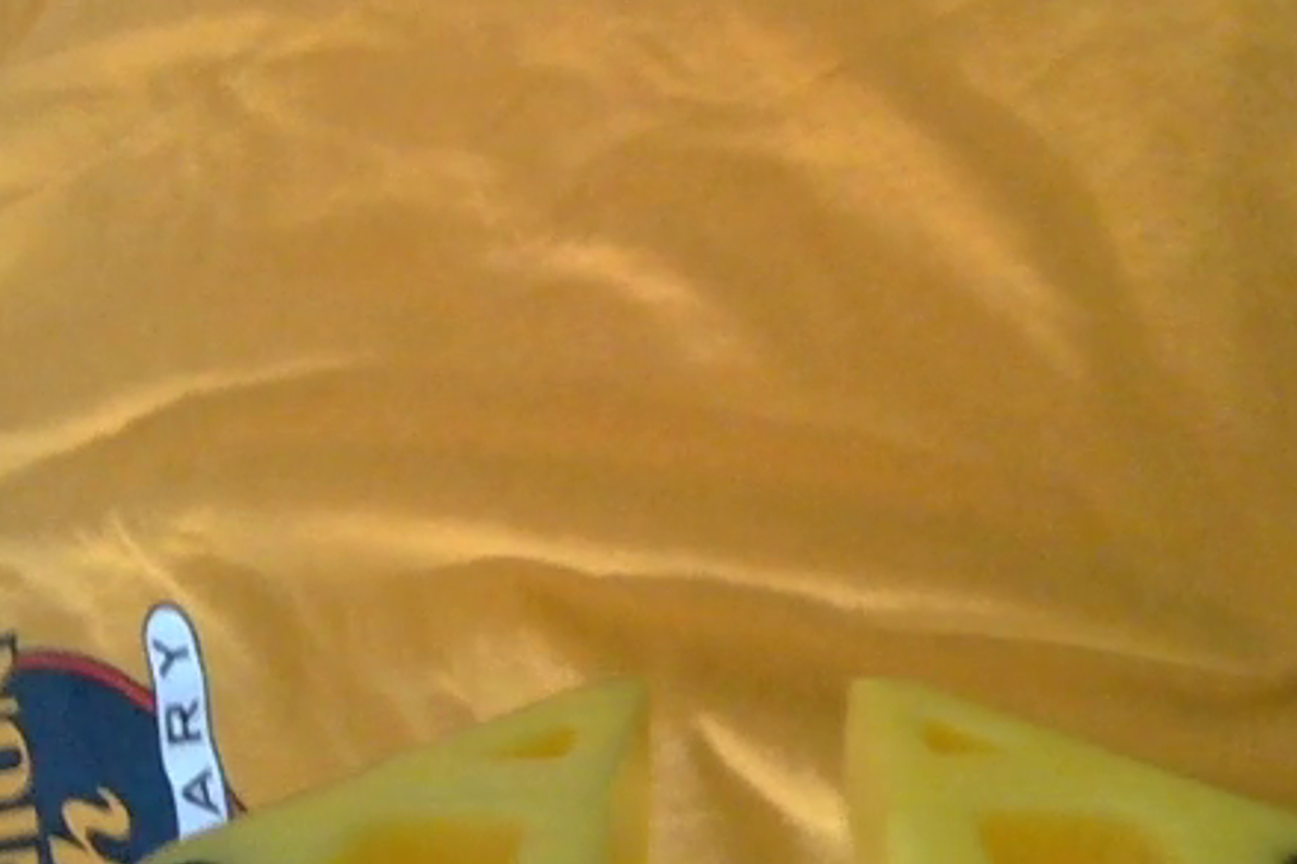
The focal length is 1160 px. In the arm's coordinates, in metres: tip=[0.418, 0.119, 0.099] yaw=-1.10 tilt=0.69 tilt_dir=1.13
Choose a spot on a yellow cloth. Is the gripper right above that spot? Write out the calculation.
Yellow cloth: pixel (956, 137)
Where the gripper would land: (1004, 577)
Error right in the image ≈ -0.005 m
Error up in the image ≈ 0.064 m
Image right, in the arm's axes = (cos(yaw), sin(yaw)) = (cos(-1.10), sin(-1.10)) = (0.454, -0.891)
Image up, in the arm's axes = (-sin(yaw), cos(yaw)) = (0.891, 0.454)
Move = error right * image right + error up * image up = -0.005 * (0.454, -0.891) + 0.064 * (0.891, 0.454) = (0.055, 0.034) m
Goal = tip + move = (0.418, 0.119) + (0.055, 0.034) = (0.473, 0.153) m
Length of the move = sqrt(0.055^2 + 0.034^2) = 0.065 m
Lined up (within 0.02 m)? 0.065 >= 0.02, so no
